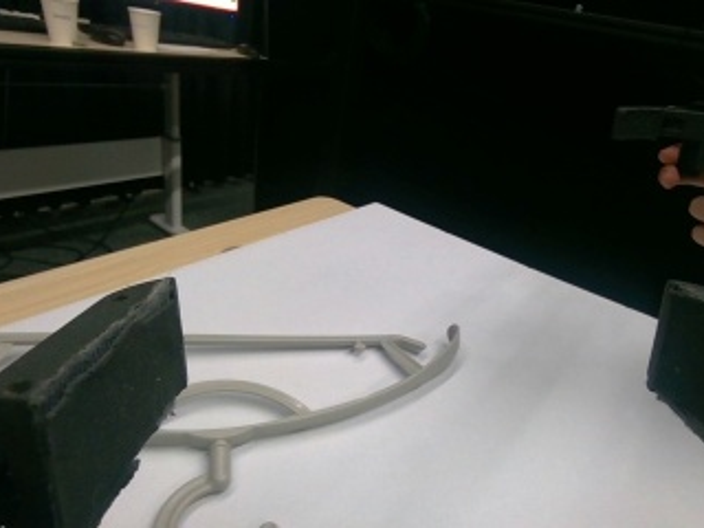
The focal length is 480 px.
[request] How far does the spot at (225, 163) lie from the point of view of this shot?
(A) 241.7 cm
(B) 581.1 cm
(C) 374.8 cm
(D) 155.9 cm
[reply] (A)
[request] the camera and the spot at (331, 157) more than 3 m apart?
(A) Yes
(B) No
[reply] (B)
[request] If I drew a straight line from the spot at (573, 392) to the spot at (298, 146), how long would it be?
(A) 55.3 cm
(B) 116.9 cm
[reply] (B)
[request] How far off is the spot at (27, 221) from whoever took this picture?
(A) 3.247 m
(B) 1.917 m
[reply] (B)
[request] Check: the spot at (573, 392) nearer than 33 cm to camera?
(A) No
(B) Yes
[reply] (A)
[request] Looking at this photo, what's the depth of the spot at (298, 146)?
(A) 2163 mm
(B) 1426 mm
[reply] (B)
